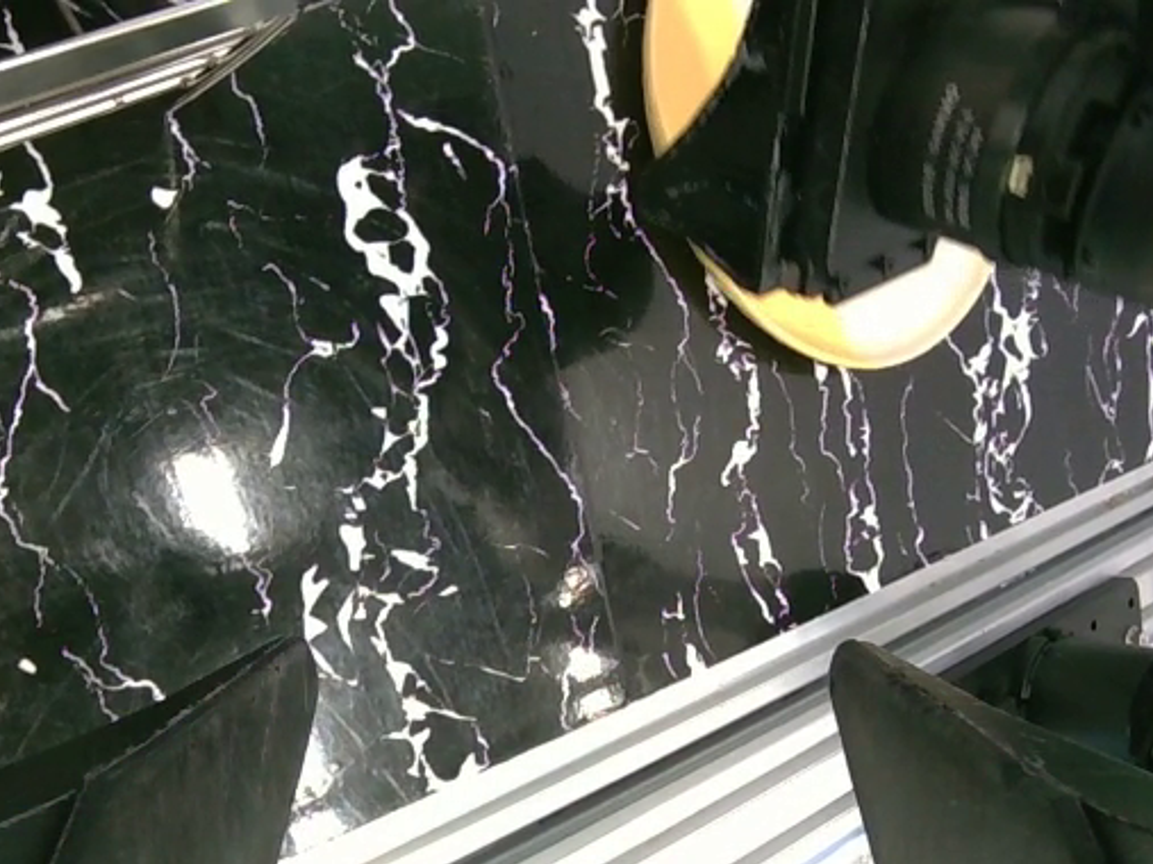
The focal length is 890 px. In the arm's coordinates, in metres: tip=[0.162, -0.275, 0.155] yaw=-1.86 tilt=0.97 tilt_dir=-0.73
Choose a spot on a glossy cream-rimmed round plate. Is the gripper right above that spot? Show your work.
Glossy cream-rimmed round plate: pixel (883, 328)
Where the gripper would land: (327, 603)
Error right in the picture: about 0.237 m
Error up in the picture: about 0.113 m
Picture right, in the arm's axes = (cos(yaw), sin(yaw)) = (cos(-1.86), sin(-1.86)) = (-0.285, -0.958)
Picture up, in the arm's axes = (-sin(yaw), cos(yaw)) = (0.958, -0.285)
Move = error right * picture right + error up * picture up = 0.237 * (-0.285, -0.958) + 0.113 * (0.958, -0.285) = (0.041, -0.259) m
Goal = tip + move = (0.162, -0.275) + (0.041, -0.259) = (0.203, -0.534) m
Distance to move = sqrt(0.041^2 + (-0.259)^2) = 0.262 m
Lined up (within 0.02 m)? 0.262 >= 0.02, so no
